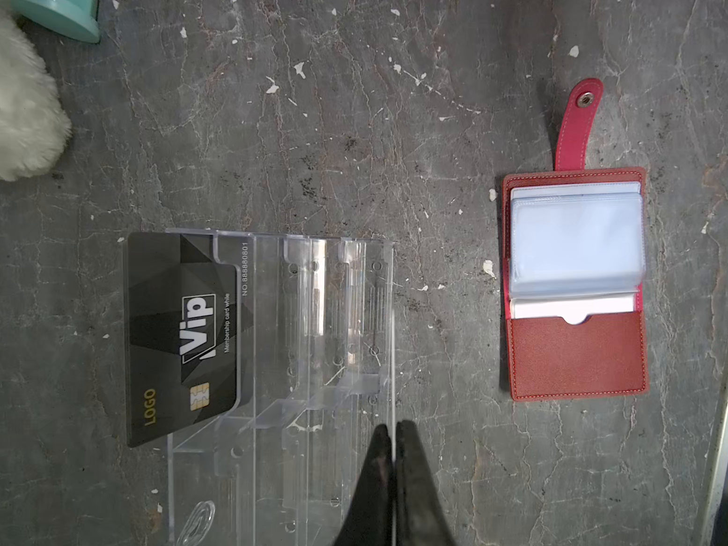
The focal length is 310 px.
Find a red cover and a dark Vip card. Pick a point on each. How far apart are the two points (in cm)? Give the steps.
Red cover: pixel (585, 359), depth ~ 24.0 cm
Dark Vip card: pixel (180, 287), depth ~ 14.7 cm
Offset across the image ~ 25.3 cm
Depth offset = 24.0 - 14.7 = 9.3 cm
Distance = sqrt(offset across the image**2 + depth offset**2) = sqrt(25.3**2 + 9.3**2) = 27.0 cm
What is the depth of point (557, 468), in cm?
25.0
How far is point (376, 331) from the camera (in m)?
0.245
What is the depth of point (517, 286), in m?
0.232
